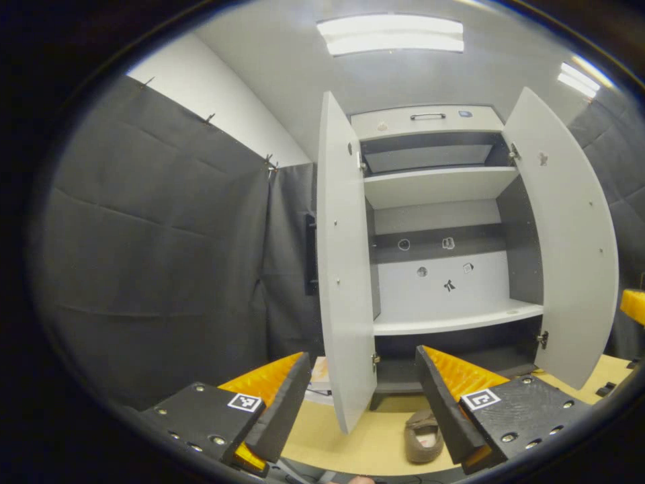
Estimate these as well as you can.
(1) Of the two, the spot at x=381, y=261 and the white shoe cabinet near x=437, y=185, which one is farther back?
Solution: spot at x=381, y=261
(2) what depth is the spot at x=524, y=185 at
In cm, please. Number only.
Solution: 41.3
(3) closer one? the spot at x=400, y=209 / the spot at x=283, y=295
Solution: spot at x=400, y=209
